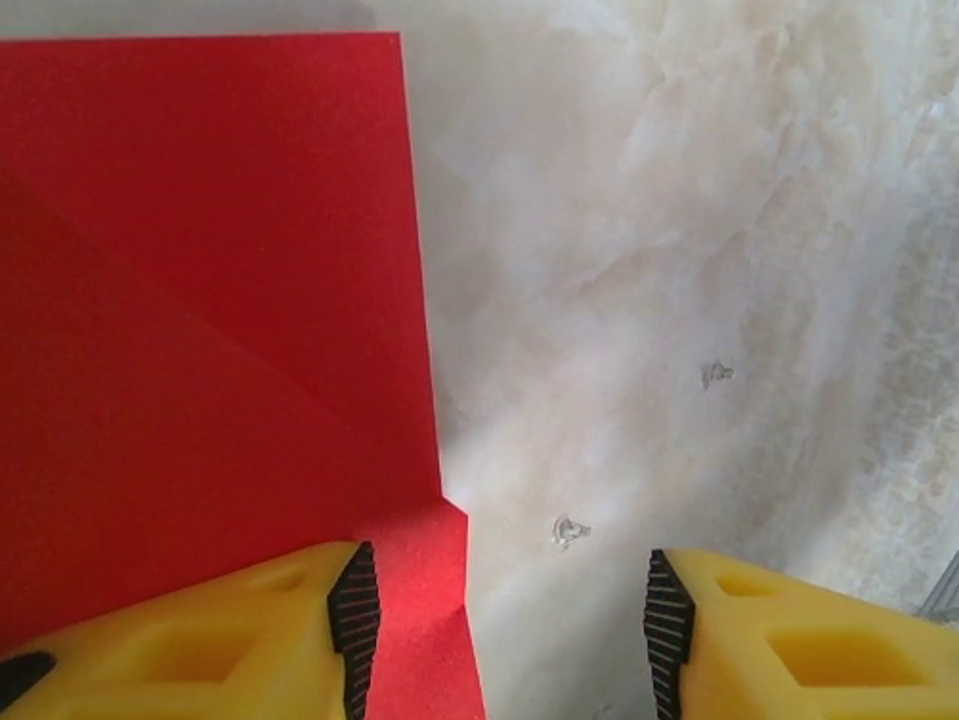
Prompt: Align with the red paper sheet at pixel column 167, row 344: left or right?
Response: Left.

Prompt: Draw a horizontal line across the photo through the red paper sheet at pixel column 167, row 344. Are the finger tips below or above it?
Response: Below.

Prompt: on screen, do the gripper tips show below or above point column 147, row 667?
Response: Above.

